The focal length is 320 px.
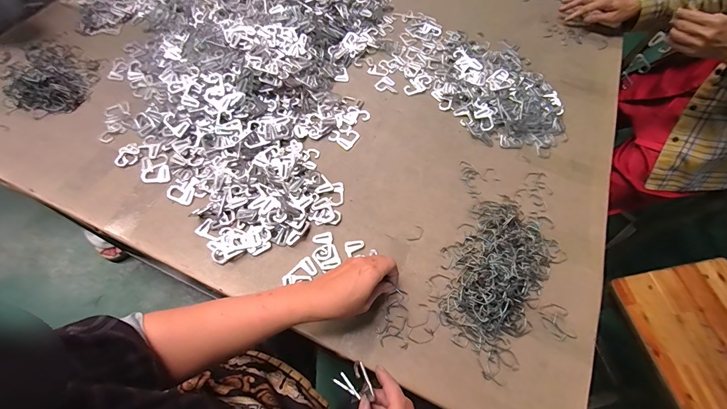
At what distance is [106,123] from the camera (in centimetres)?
58.5

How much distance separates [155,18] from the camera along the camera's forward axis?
0.736m

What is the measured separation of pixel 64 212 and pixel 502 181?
0.713m

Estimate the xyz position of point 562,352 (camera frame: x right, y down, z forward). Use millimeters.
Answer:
(271, 202, 443)

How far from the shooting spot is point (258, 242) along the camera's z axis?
0.488m

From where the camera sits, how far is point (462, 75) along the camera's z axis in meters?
0.683

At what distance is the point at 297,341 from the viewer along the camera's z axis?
0.655 metres

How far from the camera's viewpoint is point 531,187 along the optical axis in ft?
1.871

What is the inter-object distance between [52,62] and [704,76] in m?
1.426

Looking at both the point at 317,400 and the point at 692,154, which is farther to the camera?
the point at 692,154

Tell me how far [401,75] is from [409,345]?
534 millimetres

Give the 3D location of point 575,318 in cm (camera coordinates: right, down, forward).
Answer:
(30.3, 16.2, 46.4)

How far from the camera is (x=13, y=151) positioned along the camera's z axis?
565 millimetres

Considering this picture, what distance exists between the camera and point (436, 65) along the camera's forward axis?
0.710m

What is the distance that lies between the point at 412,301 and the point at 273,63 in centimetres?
48.9

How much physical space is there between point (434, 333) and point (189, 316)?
30.6 cm

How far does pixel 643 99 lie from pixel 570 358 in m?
0.799

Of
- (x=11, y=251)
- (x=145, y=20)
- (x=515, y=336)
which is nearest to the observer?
(x=515, y=336)

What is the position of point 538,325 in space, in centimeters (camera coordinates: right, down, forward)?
(24.6, 17.1, 45.7)

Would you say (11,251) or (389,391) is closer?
(389,391)

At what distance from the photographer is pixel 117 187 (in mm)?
530

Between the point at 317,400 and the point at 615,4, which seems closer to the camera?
the point at 317,400

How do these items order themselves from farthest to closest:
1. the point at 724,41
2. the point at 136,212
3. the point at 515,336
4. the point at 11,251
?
the point at 11,251 > the point at 724,41 > the point at 136,212 > the point at 515,336
